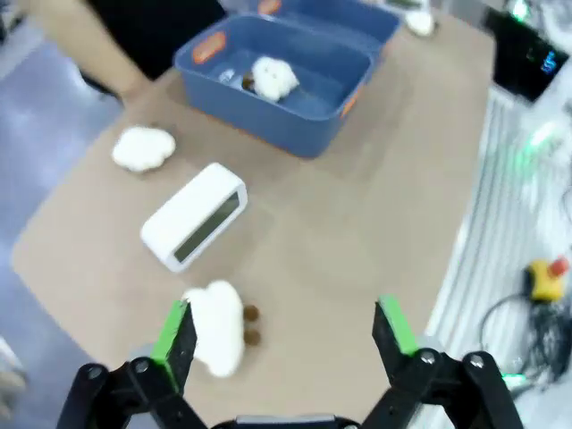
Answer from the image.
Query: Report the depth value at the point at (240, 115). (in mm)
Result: I'd estimate 459 mm.
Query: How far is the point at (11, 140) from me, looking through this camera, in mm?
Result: Approximately 1480 mm.
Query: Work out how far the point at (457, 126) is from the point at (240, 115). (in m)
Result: It comes to 0.397 m.
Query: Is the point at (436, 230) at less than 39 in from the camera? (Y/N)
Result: Y
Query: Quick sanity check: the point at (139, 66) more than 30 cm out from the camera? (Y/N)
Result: Y
